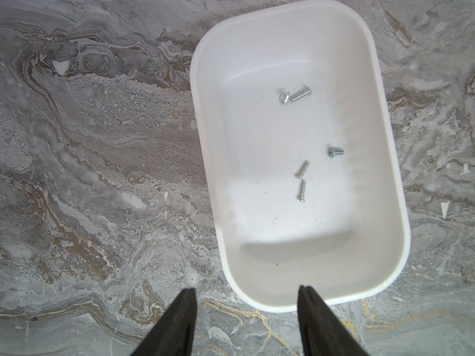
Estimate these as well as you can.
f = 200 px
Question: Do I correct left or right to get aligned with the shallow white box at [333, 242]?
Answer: Right

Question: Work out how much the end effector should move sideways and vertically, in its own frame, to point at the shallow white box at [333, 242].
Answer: Right by 10 centimeters, down by 7 centimeters

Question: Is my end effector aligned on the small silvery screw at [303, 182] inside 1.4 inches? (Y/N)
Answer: N

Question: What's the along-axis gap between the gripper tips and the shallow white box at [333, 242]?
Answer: 11 centimeters

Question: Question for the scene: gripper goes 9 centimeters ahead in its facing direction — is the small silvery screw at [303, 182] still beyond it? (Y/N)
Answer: Y

